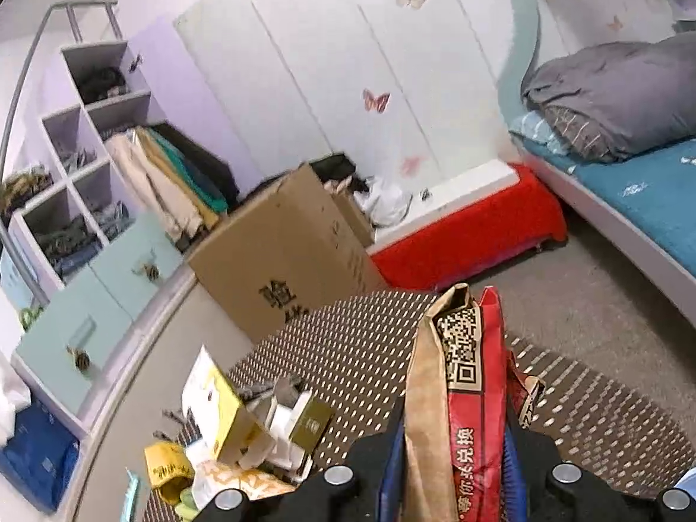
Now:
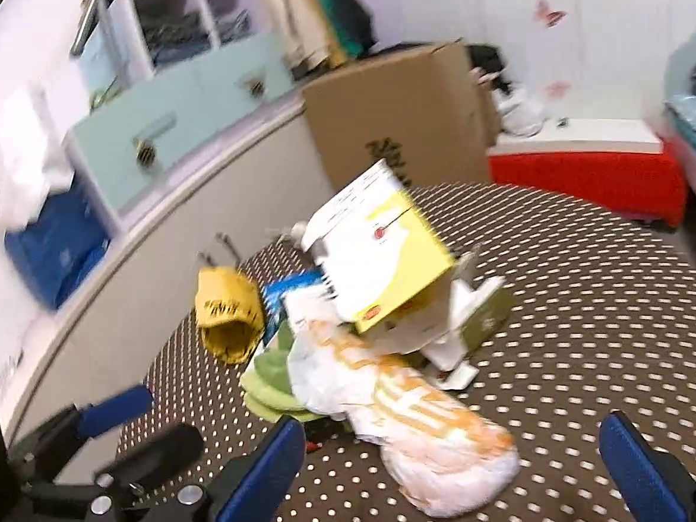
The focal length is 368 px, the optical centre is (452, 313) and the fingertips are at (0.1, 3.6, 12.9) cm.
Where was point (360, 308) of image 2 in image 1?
[212, 447]
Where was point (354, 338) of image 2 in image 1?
[224, 466]
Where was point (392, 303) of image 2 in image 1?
[221, 441]
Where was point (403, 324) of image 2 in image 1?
[251, 448]
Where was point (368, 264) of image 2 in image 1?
[209, 418]
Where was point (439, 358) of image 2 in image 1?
[283, 462]
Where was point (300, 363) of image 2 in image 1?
[199, 490]
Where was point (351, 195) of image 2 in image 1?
[196, 374]
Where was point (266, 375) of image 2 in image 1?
[188, 504]
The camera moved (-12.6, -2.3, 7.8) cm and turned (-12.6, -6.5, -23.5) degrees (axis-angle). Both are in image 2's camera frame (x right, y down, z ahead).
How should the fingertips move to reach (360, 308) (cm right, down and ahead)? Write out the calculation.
Match in image 1: (212, 447)
Lens distortion: too large to triangulate
Depth: about 17.0 cm
Right of the camera = (x - centre x) * depth / focal length = (360 - 452) * 17.0 / 368 = -4.2 cm
Down from the camera = (y - centre y) * depth / focal length = (308 - 313) * 17.0 / 368 = -0.2 cm
Offset = (right, down, depth) - fingertips = (-4.2, -0.2, 17.0) - (0.1, 3.6, 12.9) = (-4.3, -3.8, 4.1) cm
Would the fingertips close on that exact spot? no
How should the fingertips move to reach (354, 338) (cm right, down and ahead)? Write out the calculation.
Match in image 1: (224, 466)
Lens distortion: too large to triangulate
Depth: about 19.2 cm
Right of the camera: about -5.3 cm
Down from the camera: about 1.4 cm
Offset = (right, down, depth) - fingertips = (-5.3, 1.4, 19.2) - (0.1, 3.6, 12.9) = (-5.4, -2.2, 6.3) cm
Would the fingertips close on that exact spot? no
